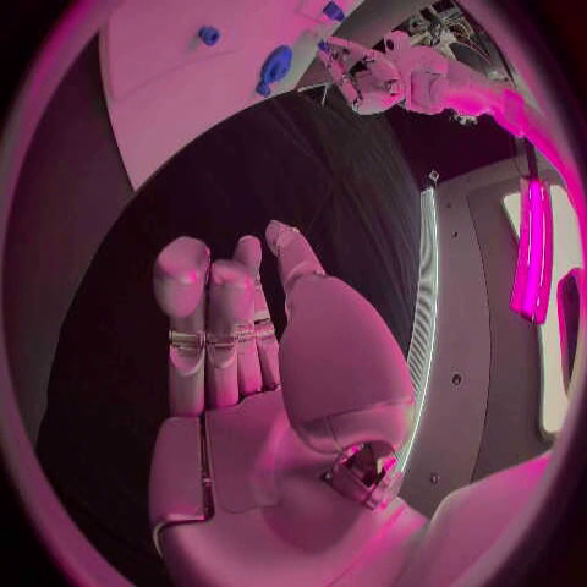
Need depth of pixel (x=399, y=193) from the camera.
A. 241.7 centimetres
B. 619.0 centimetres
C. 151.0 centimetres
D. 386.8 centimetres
C
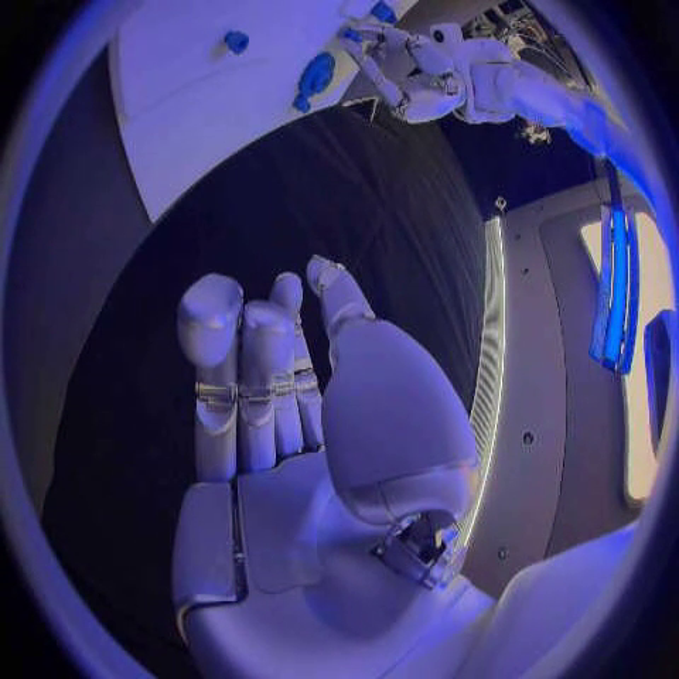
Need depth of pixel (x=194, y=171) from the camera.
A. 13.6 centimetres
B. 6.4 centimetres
A
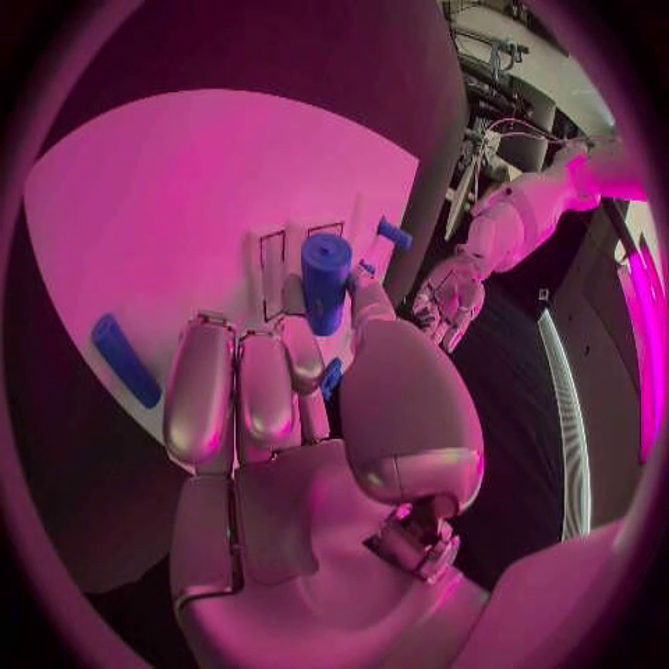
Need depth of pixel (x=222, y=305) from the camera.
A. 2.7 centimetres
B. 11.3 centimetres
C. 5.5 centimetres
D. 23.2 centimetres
B
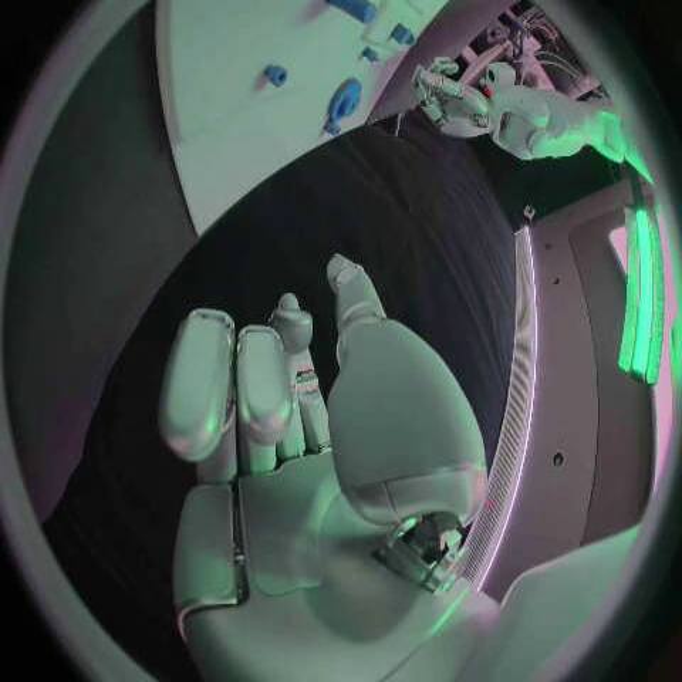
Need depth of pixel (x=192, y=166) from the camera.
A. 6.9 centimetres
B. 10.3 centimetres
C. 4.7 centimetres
B
